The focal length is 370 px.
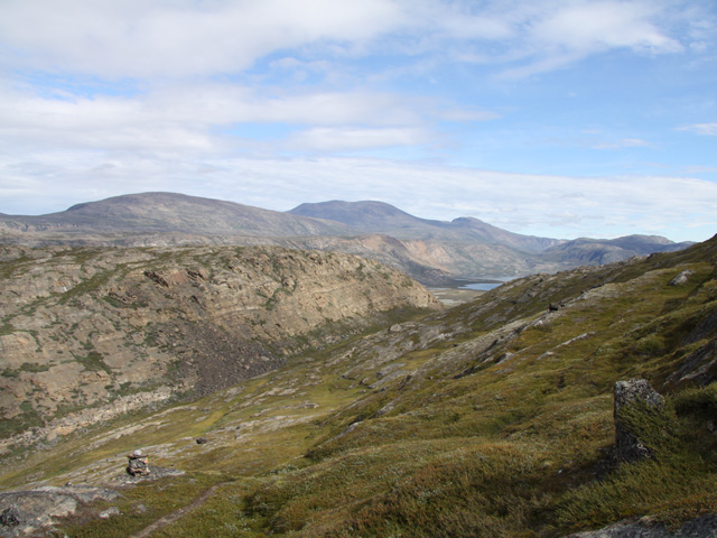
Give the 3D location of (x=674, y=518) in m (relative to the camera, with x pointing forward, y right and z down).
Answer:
(8.40, 7.14, 5.63)

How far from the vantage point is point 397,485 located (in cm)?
1845

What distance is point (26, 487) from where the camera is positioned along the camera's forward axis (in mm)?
75750

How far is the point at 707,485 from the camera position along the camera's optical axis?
988 cm

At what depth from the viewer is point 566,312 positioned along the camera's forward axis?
78.8m

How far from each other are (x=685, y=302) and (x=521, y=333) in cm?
2816

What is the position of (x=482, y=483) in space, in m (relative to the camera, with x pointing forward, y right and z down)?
(15.55, 5.17, 8.97)

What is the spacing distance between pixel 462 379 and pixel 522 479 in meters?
43.7

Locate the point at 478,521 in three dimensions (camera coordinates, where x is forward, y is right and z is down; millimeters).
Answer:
(12992, 4205, 8820)

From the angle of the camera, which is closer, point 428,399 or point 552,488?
point 552,488

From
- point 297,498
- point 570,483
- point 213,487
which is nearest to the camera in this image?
point 570,483

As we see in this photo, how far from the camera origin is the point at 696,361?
21.3m

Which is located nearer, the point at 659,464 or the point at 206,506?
the point at 659,464

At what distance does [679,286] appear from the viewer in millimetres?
74000

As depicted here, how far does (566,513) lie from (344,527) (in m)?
9.44

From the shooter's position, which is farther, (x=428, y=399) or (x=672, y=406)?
(x=428, y=399)

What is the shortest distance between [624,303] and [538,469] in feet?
239

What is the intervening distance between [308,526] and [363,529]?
5571 millimetres

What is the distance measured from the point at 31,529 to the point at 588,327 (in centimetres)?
7401

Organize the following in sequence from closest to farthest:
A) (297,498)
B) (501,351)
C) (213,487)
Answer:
1. (297,498)
2. (213,487)
3. (501,351)

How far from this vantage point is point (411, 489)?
17016 millimetres

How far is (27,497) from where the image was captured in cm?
2344

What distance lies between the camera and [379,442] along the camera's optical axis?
126 ft
